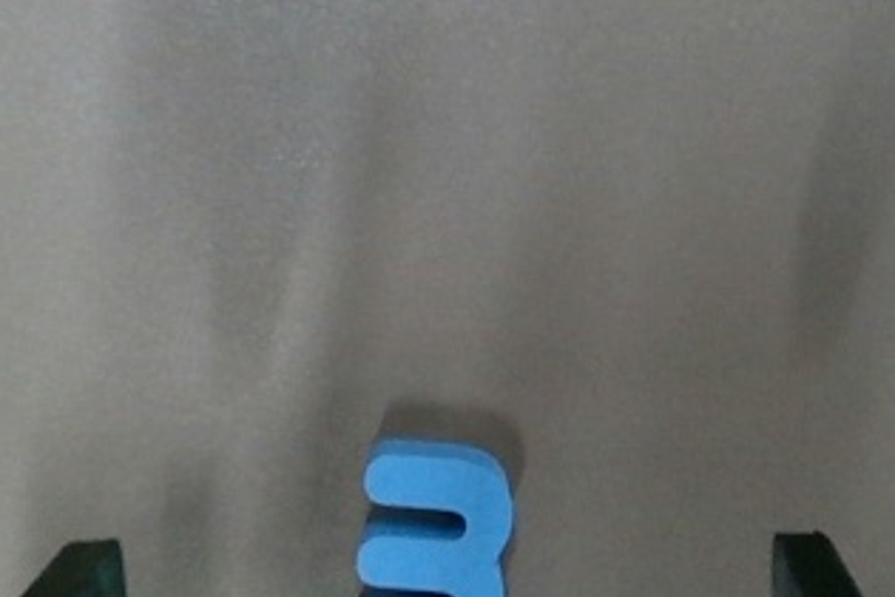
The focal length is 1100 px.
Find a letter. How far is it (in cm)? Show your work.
Pixel: (438, 561)
Edge pixels: (359, 550), (504, 565)
Apparent span = √((504 − 359)² + (565 − 550)²) = 146 px
True span ≈ 2.3 cm
Depth = focal length × true span ÷ apparent span = 1100 × 2.3 ÷ 146 = 17.3 cm
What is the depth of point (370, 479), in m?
0.173
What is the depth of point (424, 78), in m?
0.175
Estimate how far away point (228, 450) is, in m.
0.179
